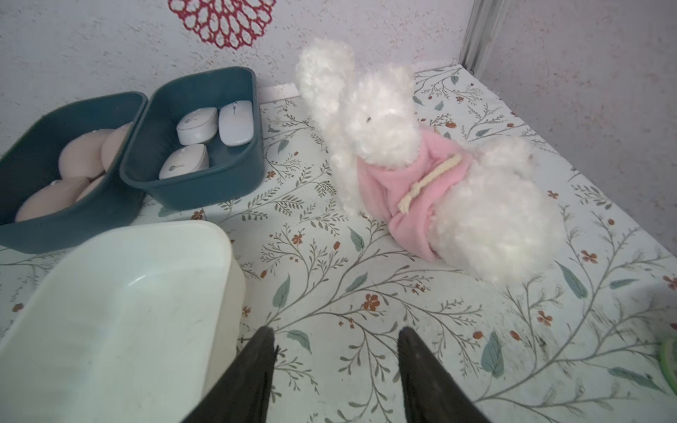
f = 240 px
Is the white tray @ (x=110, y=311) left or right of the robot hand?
Left
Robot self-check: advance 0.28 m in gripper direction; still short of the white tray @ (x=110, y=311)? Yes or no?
No
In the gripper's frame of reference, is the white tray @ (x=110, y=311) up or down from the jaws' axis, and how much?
Down 0.116 m
